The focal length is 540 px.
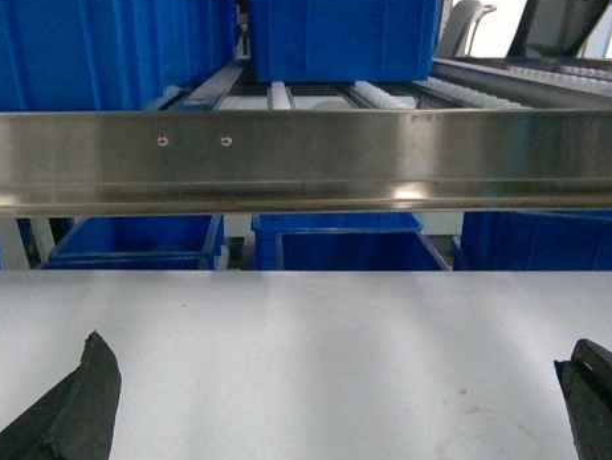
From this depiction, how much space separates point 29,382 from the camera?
1.441 feet

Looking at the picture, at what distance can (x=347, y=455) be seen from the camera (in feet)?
1.251

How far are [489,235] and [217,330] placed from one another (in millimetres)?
620

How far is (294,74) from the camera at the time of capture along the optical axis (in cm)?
97.1

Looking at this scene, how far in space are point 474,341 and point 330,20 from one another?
25.59 inches

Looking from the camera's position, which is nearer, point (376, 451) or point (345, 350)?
point (376, 451)

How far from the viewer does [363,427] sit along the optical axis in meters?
0.404

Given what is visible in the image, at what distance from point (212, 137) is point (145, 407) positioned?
23.8 cm

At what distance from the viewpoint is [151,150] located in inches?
18.95

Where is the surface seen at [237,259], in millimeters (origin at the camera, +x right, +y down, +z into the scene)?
(-200, 86, 1566)

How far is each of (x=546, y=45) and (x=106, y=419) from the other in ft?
7.866

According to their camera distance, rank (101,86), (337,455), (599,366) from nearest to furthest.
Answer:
(599,366) < (337,455) < (101,86)

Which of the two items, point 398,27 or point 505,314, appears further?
point 398,27

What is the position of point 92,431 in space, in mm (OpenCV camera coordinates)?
(-36, 34, 89)

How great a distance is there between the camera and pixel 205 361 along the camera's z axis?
0.465 m

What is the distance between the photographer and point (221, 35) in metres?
1.002

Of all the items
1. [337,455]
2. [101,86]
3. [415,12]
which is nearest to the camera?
[337,455]

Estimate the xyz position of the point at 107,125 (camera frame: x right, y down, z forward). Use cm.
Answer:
(-17.2, -9.1, 46.5)

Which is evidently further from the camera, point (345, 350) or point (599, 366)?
point (345, 350)

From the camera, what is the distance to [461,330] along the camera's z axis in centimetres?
51.0

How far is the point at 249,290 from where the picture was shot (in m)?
0.559

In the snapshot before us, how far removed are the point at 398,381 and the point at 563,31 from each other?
2116 millimetres

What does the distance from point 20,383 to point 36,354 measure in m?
0.036
